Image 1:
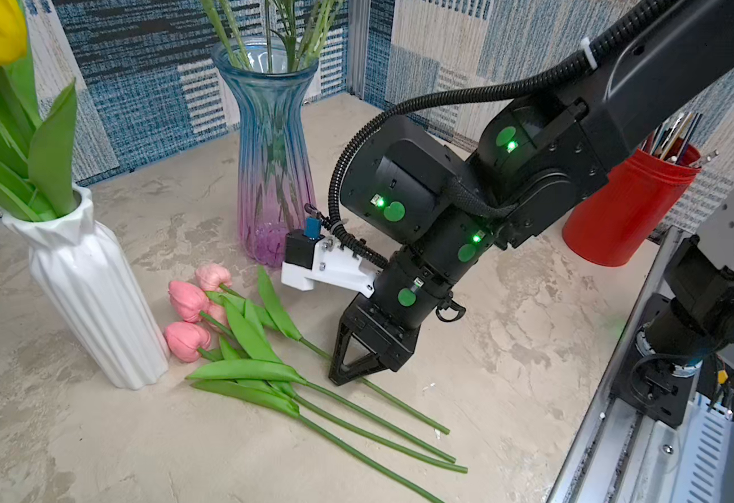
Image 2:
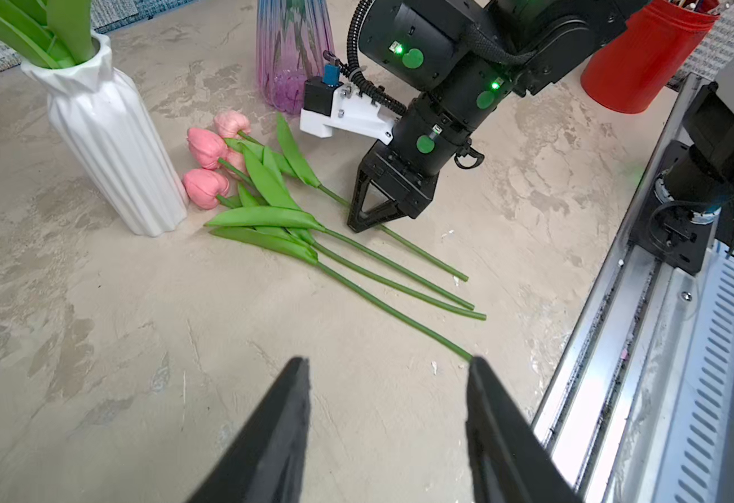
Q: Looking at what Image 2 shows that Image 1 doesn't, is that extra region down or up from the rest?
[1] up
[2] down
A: 2
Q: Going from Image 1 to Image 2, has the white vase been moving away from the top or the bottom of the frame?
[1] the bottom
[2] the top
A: 1
